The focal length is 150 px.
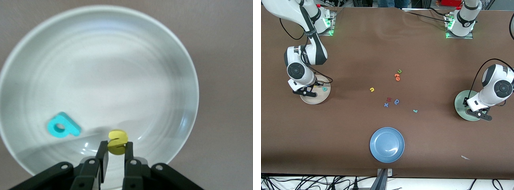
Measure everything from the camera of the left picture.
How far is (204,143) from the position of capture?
22.9 cm

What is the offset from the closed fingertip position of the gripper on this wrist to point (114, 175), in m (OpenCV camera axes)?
(-0.006, 0.043, 0.031)

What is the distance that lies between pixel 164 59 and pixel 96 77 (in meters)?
0.074

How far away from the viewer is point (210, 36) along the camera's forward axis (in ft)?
0.592

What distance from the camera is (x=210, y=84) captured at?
0.657 ft

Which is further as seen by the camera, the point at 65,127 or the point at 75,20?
the point at 65,127

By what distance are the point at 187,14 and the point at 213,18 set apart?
3.3 cm

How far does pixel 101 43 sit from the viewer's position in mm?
149

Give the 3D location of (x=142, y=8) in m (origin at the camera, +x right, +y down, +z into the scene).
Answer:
(0.015, -0.089, 0.155)

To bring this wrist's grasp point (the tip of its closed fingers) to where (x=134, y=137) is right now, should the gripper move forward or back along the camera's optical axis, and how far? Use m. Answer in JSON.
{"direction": "forward", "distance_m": 0.028}

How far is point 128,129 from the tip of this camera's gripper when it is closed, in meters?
0.031

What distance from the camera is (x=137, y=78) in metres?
0.170

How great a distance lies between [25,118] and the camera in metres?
0.150

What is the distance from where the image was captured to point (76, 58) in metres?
0.148

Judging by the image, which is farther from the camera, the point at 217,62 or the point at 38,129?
the point at 217,62

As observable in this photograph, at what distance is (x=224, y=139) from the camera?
0.236 metres

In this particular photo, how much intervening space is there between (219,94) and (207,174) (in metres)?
0.138

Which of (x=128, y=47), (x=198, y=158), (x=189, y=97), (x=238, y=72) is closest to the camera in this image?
(x=128, y=47)

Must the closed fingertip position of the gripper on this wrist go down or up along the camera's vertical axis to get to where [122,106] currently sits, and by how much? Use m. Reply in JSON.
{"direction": "up", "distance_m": 0.048}

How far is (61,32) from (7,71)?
0.176 ft

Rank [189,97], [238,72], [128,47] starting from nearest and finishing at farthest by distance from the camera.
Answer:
[128,47], [189,97], [238,72]

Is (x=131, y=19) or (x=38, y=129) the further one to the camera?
(x=38, y=129)

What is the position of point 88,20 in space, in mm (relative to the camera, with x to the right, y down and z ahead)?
(-34, -65, 131)

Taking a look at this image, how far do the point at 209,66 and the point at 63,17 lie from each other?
172 mm

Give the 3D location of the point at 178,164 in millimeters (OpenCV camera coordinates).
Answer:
(78, 103, 230)

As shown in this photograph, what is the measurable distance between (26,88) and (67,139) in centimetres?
7.0

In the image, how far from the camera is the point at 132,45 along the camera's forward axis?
154mm
